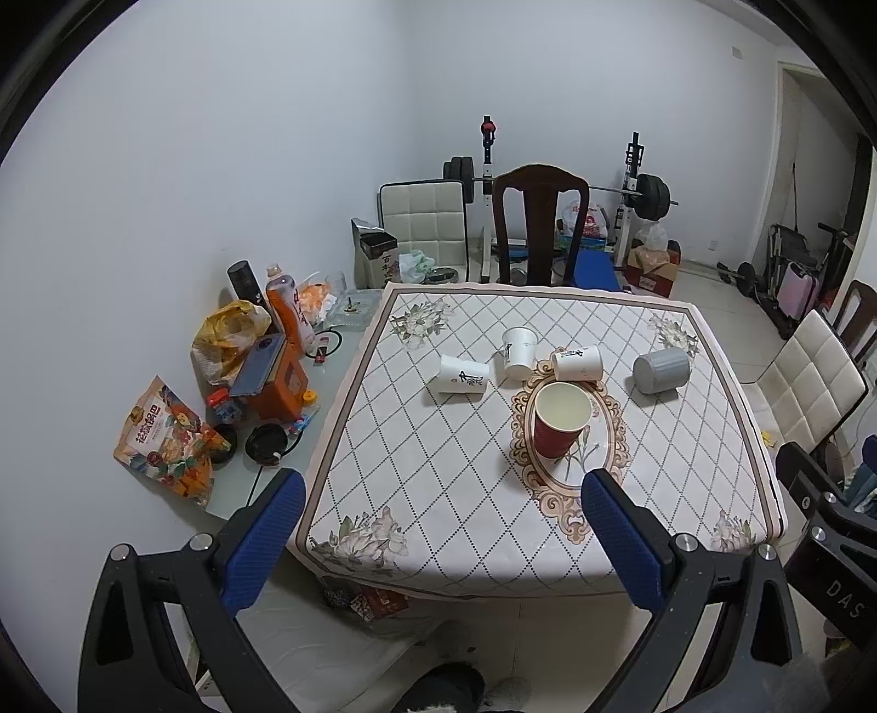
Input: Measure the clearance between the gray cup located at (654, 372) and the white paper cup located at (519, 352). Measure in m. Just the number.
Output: 0.213
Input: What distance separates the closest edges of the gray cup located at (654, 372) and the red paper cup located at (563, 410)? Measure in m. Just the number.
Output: 0.193
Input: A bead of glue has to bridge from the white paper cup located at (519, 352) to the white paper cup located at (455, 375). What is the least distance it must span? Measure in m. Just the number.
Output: 0.040
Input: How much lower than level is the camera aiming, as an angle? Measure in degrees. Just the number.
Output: 44
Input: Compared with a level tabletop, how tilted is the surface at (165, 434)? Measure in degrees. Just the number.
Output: 56
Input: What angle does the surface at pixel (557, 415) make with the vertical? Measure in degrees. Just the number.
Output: 89
